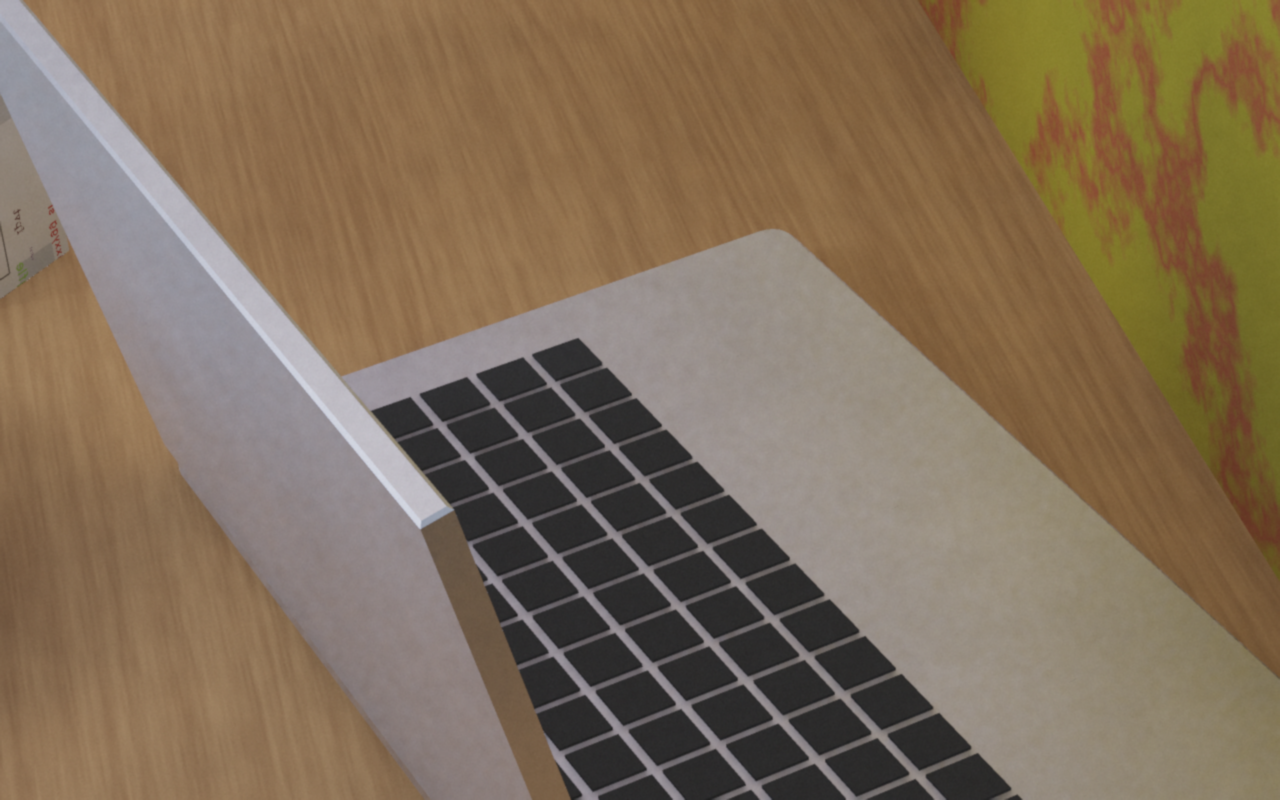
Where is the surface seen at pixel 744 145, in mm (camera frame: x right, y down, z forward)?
(35, -86, 1226)

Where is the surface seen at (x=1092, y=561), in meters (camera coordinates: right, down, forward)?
(0.126, 0.045, 1.012)

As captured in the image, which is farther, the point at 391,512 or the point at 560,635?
the point at 560,635

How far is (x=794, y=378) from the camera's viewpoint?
3.585 ft

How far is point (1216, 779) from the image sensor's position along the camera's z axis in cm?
93.5

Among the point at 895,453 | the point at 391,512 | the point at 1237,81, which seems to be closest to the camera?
the point at 391,512

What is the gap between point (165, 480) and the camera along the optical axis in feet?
3.581

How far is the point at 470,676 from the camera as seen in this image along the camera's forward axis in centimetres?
78.1

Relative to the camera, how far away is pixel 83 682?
1016mm

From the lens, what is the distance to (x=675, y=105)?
49.24 inches

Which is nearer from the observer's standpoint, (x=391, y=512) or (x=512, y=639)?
(x=391, y=512)

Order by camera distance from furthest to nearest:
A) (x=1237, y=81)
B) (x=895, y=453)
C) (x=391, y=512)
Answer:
(x=895, y=453), (x=1237, y=81), (x=391, y=512)

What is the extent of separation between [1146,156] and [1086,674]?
0.574ft

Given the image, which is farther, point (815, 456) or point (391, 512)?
point (815, 456)

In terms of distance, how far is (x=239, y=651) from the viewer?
3.356 feet

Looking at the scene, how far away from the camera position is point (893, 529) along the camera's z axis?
102.9 cm

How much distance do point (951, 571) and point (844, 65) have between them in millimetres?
302

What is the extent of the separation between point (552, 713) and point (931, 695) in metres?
0.101

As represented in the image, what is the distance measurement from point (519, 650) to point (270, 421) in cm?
16.0

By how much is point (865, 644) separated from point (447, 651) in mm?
220

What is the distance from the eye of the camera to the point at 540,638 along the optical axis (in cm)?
100.0

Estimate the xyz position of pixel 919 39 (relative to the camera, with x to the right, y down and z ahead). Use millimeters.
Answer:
(98, -126, 1277)

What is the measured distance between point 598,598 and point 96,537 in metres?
0.160
